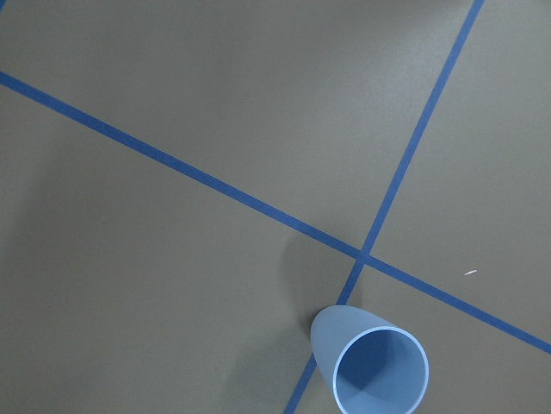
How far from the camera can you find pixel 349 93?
398 mm

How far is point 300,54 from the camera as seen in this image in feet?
1.270

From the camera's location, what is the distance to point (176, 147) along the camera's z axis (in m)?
0.370

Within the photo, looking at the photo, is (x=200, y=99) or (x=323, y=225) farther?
(x=323, y=225)

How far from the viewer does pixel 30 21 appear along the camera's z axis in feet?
1.127

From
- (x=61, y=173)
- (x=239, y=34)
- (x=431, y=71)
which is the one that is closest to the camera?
(x=61, y=173)

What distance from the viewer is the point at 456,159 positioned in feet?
1.384

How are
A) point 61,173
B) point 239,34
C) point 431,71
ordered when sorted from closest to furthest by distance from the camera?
point 61,173 < point 239,34 < point 431,71

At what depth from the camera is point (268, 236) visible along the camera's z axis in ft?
1.276

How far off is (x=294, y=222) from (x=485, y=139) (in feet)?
0.742

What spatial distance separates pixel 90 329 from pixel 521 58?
51.6cm

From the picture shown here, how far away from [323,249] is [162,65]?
0.756 ft

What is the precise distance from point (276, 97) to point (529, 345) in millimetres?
390

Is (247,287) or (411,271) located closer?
(247,287)

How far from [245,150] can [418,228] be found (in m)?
0.196

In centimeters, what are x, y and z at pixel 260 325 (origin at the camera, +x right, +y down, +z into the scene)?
(-1.5, 11.3, 39.1)

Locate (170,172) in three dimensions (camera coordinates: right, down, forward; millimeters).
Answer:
(-98, -34, 370)

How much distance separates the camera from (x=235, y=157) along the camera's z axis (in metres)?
0.380

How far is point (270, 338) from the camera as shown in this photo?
0.393 metres

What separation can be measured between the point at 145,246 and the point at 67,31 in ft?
0.658

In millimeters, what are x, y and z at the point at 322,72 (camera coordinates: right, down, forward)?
(45, -133, 392)

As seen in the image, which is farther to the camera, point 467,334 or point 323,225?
point 467,334

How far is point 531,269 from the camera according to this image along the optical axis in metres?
0.444
